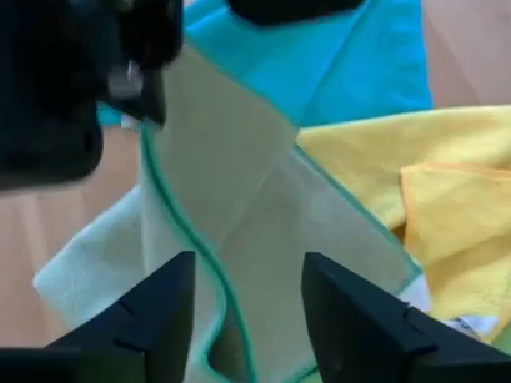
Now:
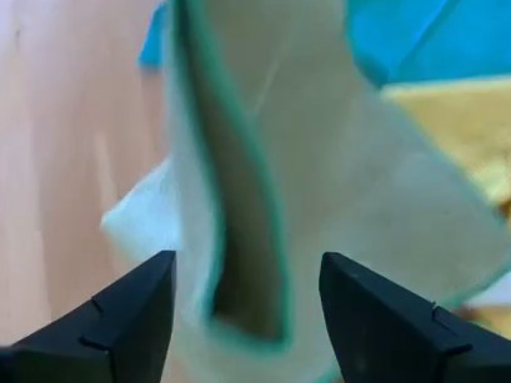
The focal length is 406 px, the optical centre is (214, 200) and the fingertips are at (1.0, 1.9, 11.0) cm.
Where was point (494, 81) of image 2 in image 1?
[378, 121]
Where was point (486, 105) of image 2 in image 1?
[374, 142]
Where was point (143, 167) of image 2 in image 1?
[73, 224]
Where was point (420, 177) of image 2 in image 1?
[331, 210]
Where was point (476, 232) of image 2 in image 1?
[381, 253]
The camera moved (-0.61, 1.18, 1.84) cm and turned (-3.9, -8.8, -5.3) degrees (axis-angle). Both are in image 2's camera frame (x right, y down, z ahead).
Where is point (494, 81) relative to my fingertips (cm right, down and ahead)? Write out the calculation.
Same point in image 1: (378, 121)
Lens distortion: small, but the shift is too small to rely on once the turn is undone
Estimated depth ≈ 26.6 cm
Right of the camera ≈ 18.6 cm
Down from the camera ≈ -7.9 cm
From the fingertips = (right, down, depth) - fingertips = (18.6, -7.9, 26.6) - (1.0, 1.9, 11.0) = (17.6, -9.8, 15.6) cm
Would the fingertips close on that exact spot? no
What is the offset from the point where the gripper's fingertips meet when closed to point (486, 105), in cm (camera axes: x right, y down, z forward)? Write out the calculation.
Same point in image 1: (374, 142)
Lens distortion: small
Corrected for the turn = (374, 142) rotated by (3.9, 8.8, 5.3) degrees = (460, 127)
Parallax in x = 460 - 486 = -26 px
Pixels from centre = 460 - 214 = 246 px
Depth = (focal length × move right - pixels from centre × move ahead) / parallax = (406 × (-0.61) - 246 × 1.84) / (-26) = (-247.66 - 452.64) / (-26) = -700.3 / (-26) = 26.9 cm
Right of the camera ≈ 18.2 cm
Down from the camera ≈ -6.4 cm
From the fingertips = (right, down, depth) - fingertips = (18.2, -6.4, 26.9) - (1.0, 1.9, 11.0) = (17.2, -8.3, 15.9) cm
Would the fingertips close on that exact spot? no
